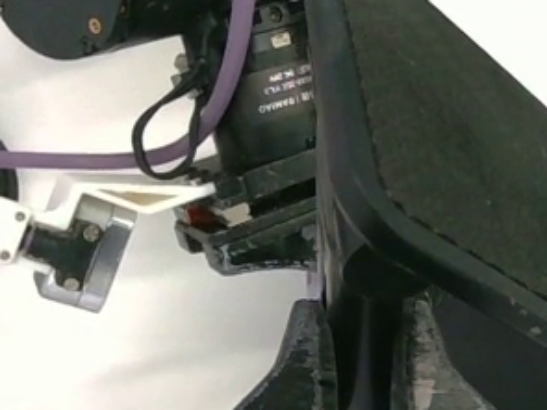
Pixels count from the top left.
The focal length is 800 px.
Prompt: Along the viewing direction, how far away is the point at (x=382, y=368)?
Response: 10.7 cm

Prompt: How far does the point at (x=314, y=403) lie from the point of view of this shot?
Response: 9.5 cm

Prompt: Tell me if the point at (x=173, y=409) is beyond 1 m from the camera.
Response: no

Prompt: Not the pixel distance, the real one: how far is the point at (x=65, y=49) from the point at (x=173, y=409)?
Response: 24.8 cm

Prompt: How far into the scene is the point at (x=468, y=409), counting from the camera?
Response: 9.2 cm

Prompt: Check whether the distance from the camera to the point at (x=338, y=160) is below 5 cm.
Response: no

